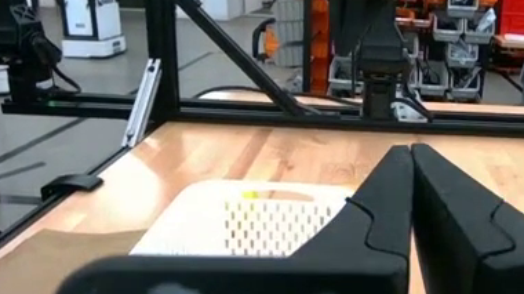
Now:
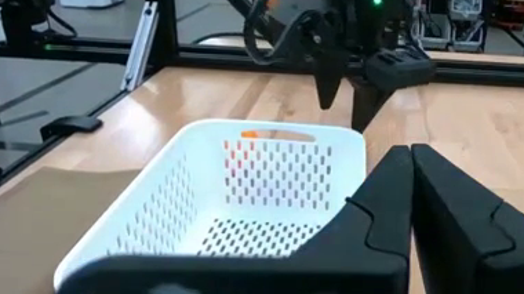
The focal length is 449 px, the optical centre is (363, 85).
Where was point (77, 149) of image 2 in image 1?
[77, 209]
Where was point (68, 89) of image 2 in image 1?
[66, 140]
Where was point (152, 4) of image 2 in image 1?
[155, 61]
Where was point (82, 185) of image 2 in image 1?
[81, 247]
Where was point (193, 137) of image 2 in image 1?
[195, 198]
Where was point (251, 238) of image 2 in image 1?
out of view
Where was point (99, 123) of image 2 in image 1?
[100, 181]
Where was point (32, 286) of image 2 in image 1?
out of view
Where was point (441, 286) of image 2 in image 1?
on the gripper
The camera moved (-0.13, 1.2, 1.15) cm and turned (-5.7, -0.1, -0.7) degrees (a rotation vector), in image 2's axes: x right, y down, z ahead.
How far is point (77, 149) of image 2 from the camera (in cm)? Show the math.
In image 1: (77, 209)
Lens distortion: small
With the camera's turn undone = (77, 209) rotated by (5.7, 0.1, 0.7) degrees = (83, 159)
Disparity in y = 159 − 149 = 10 px
Pixels from centre = 159 − 85 = 74 px
Depth = (focal length × move down − pixels from centre × move ahead) / disparity = (449 × 1.2 − 74 × 1.15) / 10 = (538.8 − 85.1) / 10 = 453.7 / 10 = 45.4 cm
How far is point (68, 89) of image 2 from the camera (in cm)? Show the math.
In image 1: (66, 140)
Lens distortion: small
With the camera's turn undone = (66, 140) rotated by (5.7, 0.1, 0.7) degrees = (69, 91)
Disparity in y = 91 − 89 = 2 px, too small to triangulate
Depth by eye ≈ 243.1 cm
